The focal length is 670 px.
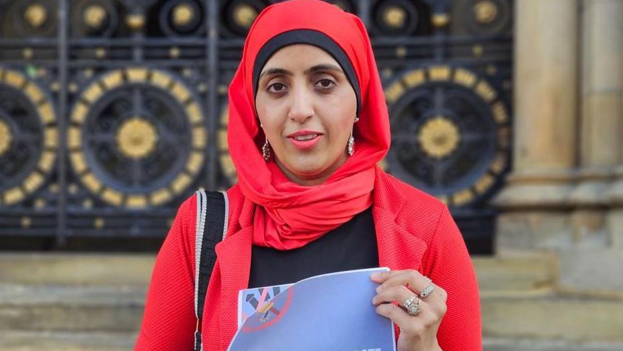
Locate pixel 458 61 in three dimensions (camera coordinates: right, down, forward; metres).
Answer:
(1.03, -0.80, 4.75)

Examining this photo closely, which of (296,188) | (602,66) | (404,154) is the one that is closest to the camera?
(296,188)

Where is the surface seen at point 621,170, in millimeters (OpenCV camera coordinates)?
(1737, -28, 3787)

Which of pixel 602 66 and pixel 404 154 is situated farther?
pixel 404 154

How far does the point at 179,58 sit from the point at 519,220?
264 cm

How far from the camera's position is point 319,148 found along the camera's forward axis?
138 cm

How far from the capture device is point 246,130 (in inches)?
60.1

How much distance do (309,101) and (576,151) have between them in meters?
3.30

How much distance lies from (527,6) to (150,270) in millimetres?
2930

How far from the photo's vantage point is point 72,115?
191 inches

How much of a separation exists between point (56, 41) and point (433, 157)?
2.84 metres

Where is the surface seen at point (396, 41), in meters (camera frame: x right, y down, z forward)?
(0.60, -0.95, 4.80)

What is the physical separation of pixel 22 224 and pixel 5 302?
1.17 meters

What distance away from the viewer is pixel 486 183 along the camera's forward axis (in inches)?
184

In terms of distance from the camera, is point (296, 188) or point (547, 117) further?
point (547, 117)

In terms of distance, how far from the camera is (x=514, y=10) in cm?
456

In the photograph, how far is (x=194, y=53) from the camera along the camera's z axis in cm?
491

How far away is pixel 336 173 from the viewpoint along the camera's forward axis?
1.42 m

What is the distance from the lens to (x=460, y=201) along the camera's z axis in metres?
4.70

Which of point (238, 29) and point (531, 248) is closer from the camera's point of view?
point (531, 248)

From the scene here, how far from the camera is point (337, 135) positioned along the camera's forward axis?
4.54 ft

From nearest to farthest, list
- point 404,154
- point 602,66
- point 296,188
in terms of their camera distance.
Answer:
1. point 296,188
2. point 602,66
3. point 404,154

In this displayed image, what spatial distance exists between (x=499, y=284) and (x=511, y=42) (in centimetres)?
172
